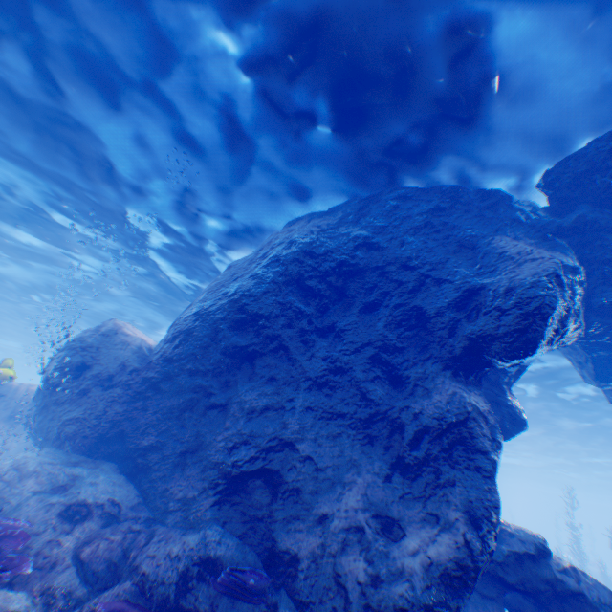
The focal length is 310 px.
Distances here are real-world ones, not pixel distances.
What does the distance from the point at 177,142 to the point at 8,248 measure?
45.9ft

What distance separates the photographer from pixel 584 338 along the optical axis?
7.94 meters

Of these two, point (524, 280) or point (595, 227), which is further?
point (595, 227)

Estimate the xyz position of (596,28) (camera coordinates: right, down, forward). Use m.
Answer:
(4.92, -4.71, 5.18)

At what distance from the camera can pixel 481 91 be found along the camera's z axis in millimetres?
6246

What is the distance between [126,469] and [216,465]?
8.83 feet

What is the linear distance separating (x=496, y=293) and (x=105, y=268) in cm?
1716

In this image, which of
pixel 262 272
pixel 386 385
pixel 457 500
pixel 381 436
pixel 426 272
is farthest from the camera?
pixel 262 272

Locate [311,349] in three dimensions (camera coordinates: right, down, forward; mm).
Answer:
(129, 1066, 7500)

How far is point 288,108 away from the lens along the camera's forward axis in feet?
23.8

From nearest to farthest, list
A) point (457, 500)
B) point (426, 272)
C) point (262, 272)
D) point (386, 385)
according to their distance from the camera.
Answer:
point (457, 500) → point (386, 385) → point (426, 272) → point (262, 272)

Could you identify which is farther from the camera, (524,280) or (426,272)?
(426,272)

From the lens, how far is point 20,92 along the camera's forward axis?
8203mm

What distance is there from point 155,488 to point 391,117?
9.89 meters

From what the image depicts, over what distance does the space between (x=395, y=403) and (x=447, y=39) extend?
23.4ft

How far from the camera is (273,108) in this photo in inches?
288

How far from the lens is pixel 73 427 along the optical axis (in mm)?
7461

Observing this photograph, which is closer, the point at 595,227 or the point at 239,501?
the point at 239,501

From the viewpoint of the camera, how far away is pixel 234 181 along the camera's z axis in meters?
9.39

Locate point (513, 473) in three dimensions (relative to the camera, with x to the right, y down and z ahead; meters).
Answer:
(32.83, 26.62, 48.53)

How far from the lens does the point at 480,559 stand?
438 centimetres

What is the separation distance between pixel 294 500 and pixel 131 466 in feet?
13.8

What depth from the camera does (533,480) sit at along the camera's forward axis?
166 ft
